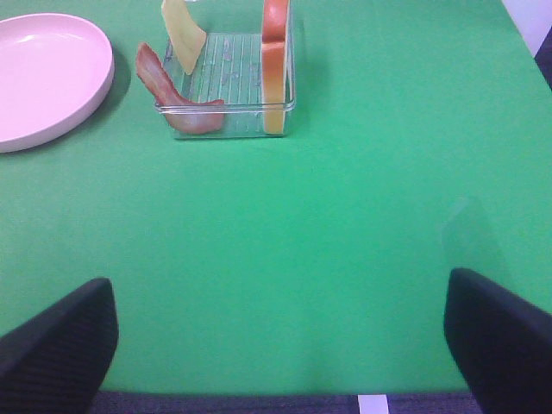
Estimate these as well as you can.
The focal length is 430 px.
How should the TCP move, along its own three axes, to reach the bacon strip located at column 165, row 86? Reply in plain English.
Along the gripper's own axes, the bacon strip located at column 165, row 86 is offset from the fingertips by 96 mm left, 20 mm up and 309 mm forward.
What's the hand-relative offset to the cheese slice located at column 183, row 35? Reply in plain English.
Your fingertips get to the cheese slice located at column 183, row 35 if you move the hand 93 mm left, 63 mm up and 403 mm forward.
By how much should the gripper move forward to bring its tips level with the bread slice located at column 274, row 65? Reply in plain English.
Moving straight along its axis, the tool tip reaches the level of the bread slice located at column 274, row 65 after 278 mm.
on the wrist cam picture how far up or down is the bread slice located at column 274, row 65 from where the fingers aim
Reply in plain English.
The gripper's vertical error to the bread slice located at column 274, row 65, expressed in its own frame, is 42 mm up.
